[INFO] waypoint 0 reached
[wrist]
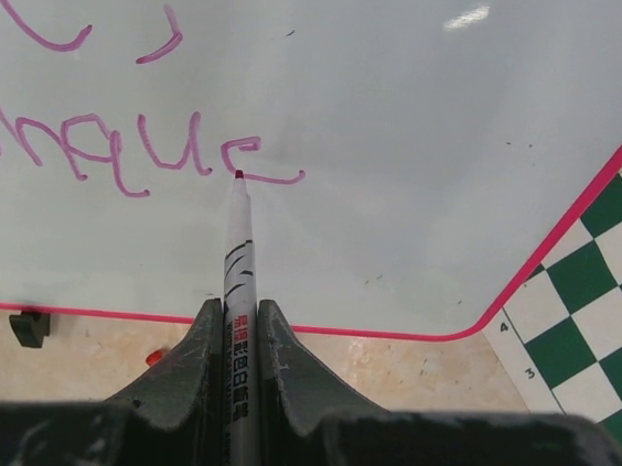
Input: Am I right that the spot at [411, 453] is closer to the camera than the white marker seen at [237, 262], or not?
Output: yes
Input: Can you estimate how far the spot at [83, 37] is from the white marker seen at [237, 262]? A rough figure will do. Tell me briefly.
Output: About 88 mm, straight-line.
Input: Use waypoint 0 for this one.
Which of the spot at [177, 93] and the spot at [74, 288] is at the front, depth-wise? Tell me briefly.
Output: Going with the spot at [177, 93].
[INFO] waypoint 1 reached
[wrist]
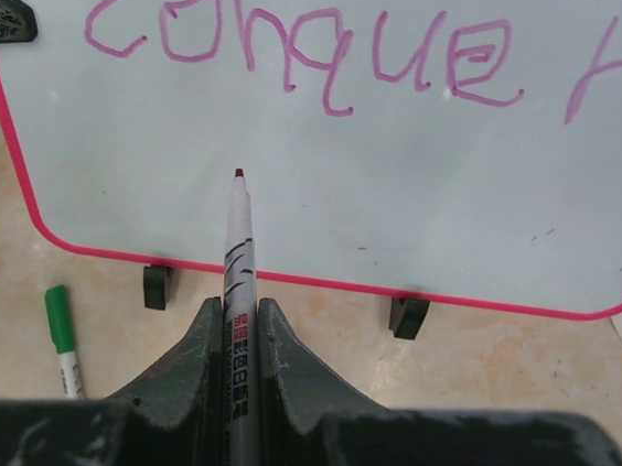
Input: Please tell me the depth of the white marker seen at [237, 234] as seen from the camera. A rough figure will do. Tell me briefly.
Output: Estimated at 157 mm.
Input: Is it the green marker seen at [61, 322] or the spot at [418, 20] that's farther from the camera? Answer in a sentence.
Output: The farther one is the green marker seen at [61, 322].
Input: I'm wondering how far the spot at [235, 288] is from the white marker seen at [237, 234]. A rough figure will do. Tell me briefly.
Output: About 25 mm apart.
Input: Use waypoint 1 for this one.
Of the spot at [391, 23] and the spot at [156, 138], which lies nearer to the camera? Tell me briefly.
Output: Closer: the spot at [391, 23]
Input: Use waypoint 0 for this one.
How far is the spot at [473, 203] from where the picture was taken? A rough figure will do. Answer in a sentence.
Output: The spot at [473, 203] sits about 212 mm away.
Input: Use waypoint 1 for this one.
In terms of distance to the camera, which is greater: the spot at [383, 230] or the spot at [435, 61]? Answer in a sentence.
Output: My answer is the spot at [383, 230].
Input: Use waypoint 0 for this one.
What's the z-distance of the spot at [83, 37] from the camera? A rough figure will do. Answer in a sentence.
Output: The camera is 148 mm from the spot at [83, 37].
